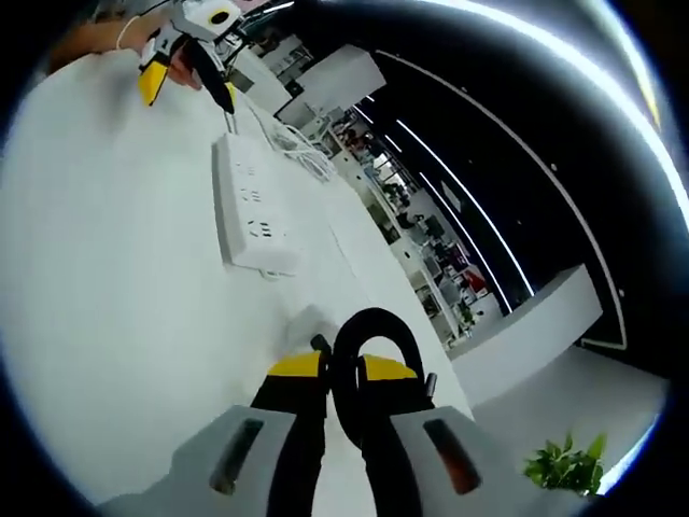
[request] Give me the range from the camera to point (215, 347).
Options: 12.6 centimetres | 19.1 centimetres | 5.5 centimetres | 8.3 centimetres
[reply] 12.6 centimetres
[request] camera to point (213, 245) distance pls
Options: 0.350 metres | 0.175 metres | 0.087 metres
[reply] 0.175 metres
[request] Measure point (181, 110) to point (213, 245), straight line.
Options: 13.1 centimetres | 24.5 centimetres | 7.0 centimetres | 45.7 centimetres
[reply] 24.5 centimetres
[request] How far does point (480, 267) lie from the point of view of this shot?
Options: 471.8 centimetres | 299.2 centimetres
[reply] 471.8 centimetres
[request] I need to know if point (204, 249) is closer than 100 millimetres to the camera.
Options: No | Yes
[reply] No
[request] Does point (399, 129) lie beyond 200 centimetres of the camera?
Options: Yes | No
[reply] Yes
